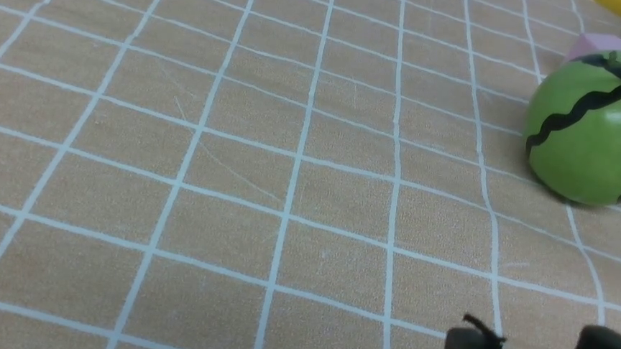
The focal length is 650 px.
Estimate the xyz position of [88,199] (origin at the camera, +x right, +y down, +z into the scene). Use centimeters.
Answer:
(-8.6, 1.0, 24.6)

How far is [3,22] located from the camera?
30.7 cm

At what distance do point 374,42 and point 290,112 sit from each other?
0.103 meters

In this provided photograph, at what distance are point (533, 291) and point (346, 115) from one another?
125mm

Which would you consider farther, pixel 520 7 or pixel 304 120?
pixel 520 7

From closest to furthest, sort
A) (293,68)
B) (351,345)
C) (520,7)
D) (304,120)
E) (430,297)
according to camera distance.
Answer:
(351,345) < (430,297) < (304,120) < (293,68) < (520,7)

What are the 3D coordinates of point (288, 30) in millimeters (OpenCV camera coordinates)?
(-13, -84, 383)

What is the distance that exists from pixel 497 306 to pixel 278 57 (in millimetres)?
176

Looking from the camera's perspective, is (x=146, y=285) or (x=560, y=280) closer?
(x=146, y=285)

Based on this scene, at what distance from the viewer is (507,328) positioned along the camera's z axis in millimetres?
266

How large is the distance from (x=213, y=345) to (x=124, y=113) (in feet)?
0.395

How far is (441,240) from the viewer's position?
11.50 inches

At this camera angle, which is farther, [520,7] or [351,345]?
[520,7]

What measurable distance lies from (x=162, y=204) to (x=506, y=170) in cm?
18.7

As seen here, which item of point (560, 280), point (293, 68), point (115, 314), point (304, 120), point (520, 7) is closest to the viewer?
point (115, 314)

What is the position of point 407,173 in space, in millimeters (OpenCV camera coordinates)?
(47, 0, 319)

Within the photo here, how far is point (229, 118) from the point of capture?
12.09 inches

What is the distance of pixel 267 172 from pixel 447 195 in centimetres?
9.0

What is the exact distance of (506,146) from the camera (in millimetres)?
364

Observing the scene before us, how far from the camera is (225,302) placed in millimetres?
232

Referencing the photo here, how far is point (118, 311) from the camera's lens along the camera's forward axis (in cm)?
21.6

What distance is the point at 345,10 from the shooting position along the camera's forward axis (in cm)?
42.2

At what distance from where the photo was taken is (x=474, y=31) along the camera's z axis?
456 mm
